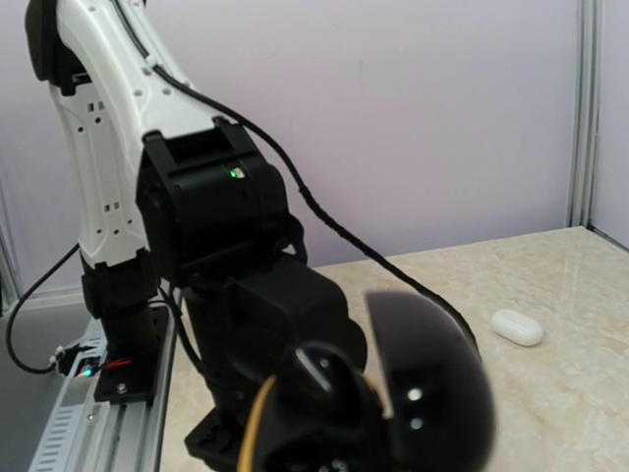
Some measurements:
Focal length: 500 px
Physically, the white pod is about 2.6in in length.
